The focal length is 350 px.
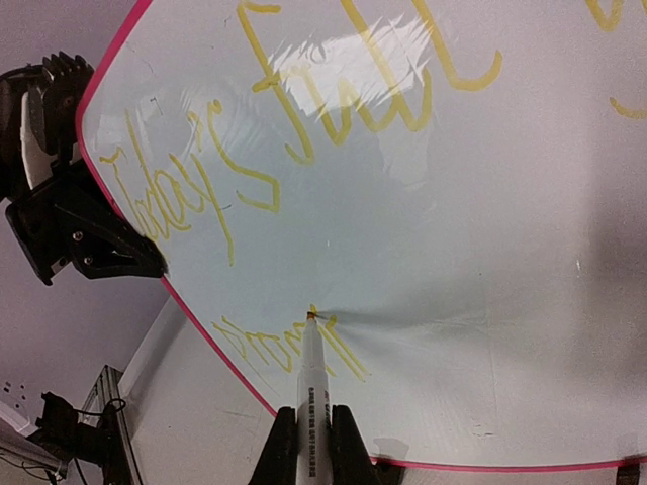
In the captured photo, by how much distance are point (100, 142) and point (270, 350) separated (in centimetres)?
14.3

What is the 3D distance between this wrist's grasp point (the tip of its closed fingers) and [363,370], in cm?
6.0

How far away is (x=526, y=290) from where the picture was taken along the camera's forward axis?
0.307 feet

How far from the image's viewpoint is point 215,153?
0.12m

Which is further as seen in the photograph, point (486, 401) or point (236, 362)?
point (236, 362)

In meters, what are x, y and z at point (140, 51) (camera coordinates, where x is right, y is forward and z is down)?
(-0.069, 0.110, -0.076)

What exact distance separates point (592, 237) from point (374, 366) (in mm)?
103

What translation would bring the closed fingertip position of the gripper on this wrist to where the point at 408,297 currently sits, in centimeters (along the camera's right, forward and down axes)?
(3.0, 2.3, -3.3)

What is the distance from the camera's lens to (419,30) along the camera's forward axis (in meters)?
0.07

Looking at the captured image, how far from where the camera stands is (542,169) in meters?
0.07

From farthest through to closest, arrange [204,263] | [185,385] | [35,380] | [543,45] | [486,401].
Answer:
[35,380], [185,385], [204,263], [486,401], [543,45]

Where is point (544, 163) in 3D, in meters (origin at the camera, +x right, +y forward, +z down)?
(0.058, 0.074, -0.021)

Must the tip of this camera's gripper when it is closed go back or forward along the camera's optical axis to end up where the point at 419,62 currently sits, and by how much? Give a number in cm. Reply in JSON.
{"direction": "back", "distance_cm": 1.8}

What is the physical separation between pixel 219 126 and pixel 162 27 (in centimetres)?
4.5

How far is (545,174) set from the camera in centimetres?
7.5

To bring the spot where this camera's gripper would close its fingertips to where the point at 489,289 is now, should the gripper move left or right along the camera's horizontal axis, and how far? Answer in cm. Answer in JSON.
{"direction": "right", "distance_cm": 5.3}

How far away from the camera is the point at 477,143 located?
8.0 cm

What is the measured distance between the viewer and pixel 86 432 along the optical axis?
412 mm

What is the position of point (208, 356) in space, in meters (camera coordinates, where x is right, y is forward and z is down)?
(-0.141, 0.431, 0.149)

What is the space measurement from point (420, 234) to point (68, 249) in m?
0.22

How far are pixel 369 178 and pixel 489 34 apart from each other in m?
0.05

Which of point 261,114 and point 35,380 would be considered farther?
point 35,380

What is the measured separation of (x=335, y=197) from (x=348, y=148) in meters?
0.02

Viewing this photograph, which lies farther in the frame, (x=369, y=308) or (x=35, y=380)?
(x=35, y=380)

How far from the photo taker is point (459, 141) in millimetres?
82

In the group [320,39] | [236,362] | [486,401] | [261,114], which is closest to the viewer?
[320,39]

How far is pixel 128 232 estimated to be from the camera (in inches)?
7.01
